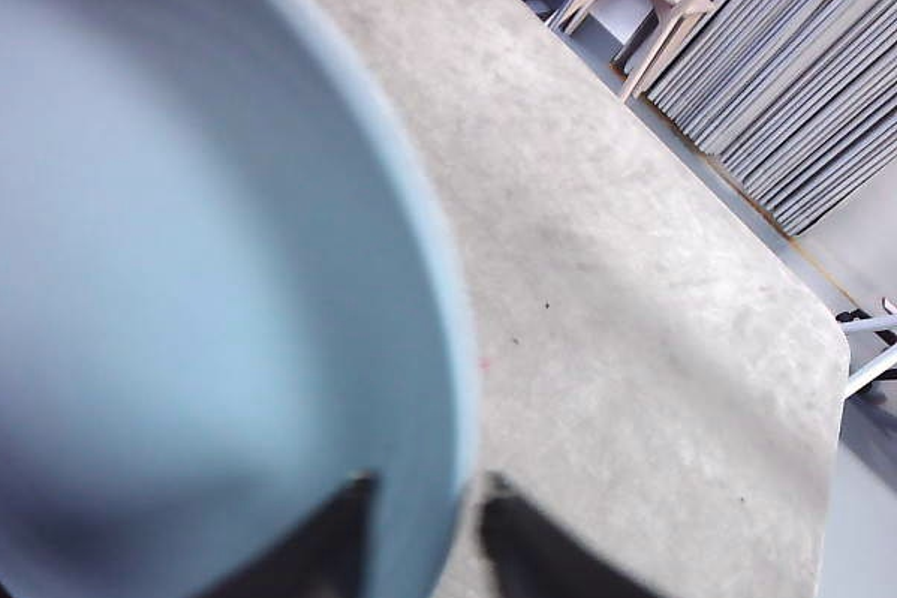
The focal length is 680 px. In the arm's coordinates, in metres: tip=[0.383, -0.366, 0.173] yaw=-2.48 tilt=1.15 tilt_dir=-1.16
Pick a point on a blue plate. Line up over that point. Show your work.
Blue plate: pixel (202, 315)
Spot straight below the gripper: (410, 543)
Gap right in the image ≈ -0.046 m
Gap up in the image ≈ 0.064 m
Image right, in the arm's axes = (cos(yaw), sin(yaw)) = (cos(-2.48), sin(-2.48)) = (-0.789, -0.614)
Image up, in the arm's axes = (-sin(yaw), cos(yaw)) = (0.614, -0.789)
Move = gap right × image right + gap up × image up = -0.046 × (-0.789, -0.614) + 0.064 × (0.614, -0.789) = (0.076, -0.022) m
Goal = tip + move = (0.383, -0.366) + (0.076, -0.022) = (0.459, -0.388) m
Length of the move = √(0.076² + (-0.022)²) = 0.079 m
Lined up before the move (within 0.02 m)? 0.079 ≥ 0.02, so no
